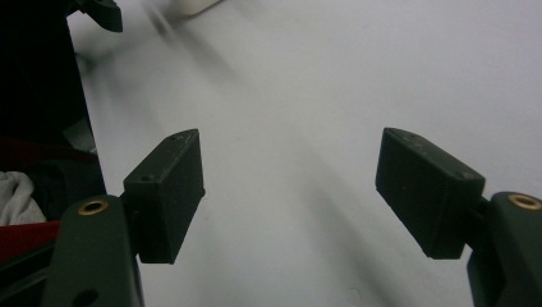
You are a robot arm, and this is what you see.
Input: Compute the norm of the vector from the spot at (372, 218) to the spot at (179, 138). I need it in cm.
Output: I'd say 10.6 cm.
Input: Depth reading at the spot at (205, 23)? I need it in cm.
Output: The camera is 31.6 cm from the spot at (205, 23).
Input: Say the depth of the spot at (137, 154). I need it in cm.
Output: I'd say 22.3 cm.
